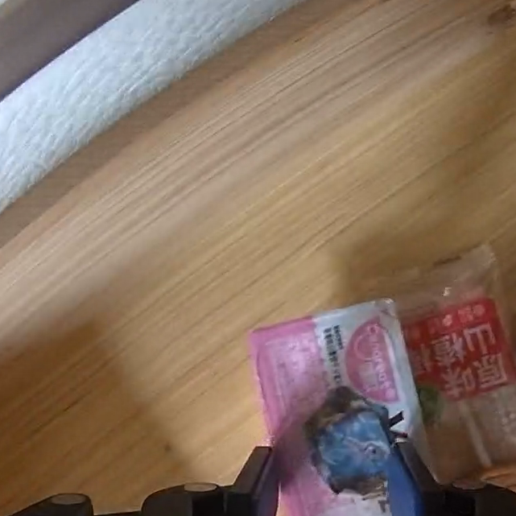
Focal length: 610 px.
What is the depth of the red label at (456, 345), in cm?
19.2
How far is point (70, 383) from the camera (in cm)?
19.5
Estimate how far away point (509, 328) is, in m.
0.191
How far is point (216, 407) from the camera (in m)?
0.191
